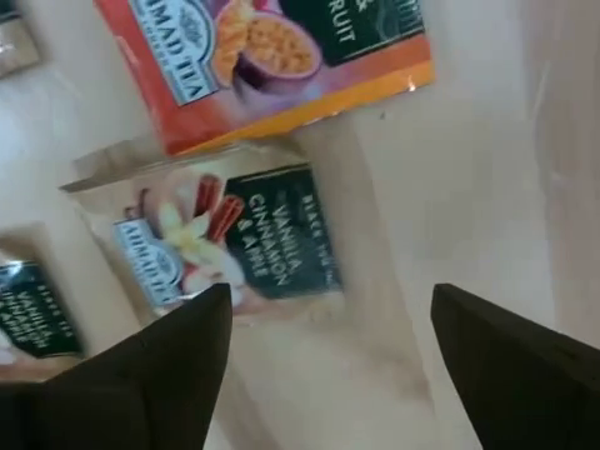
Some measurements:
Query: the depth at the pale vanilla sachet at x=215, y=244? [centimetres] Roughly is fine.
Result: Approximately 14 centimetres.
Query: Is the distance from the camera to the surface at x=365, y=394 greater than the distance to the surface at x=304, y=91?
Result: Yes.
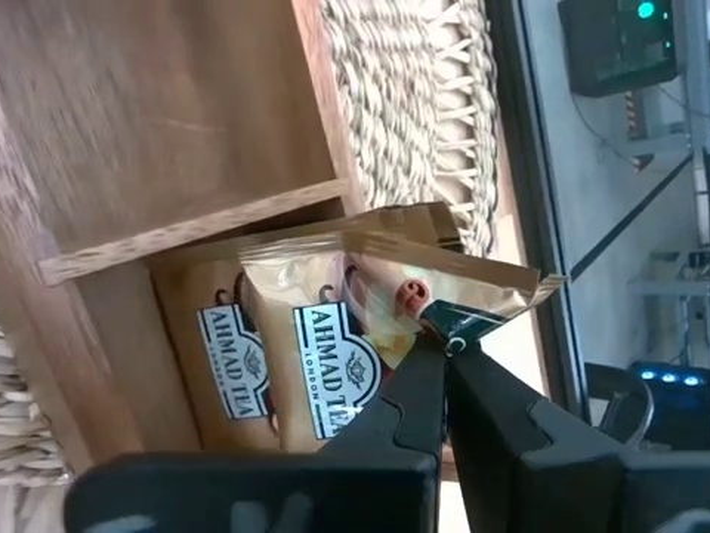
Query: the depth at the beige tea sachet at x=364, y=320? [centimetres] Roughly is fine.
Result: Approximately 11 centimetres.
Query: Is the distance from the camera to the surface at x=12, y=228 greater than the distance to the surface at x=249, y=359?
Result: No.
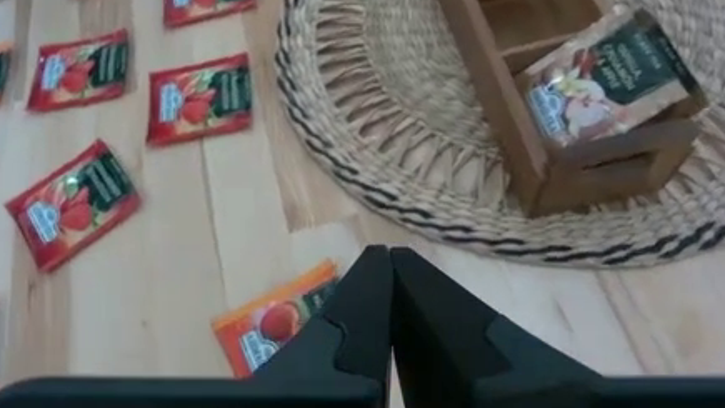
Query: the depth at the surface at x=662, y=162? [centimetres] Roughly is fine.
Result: Approximately 29 centimetres.
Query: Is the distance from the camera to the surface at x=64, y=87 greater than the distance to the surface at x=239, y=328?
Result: Yes.
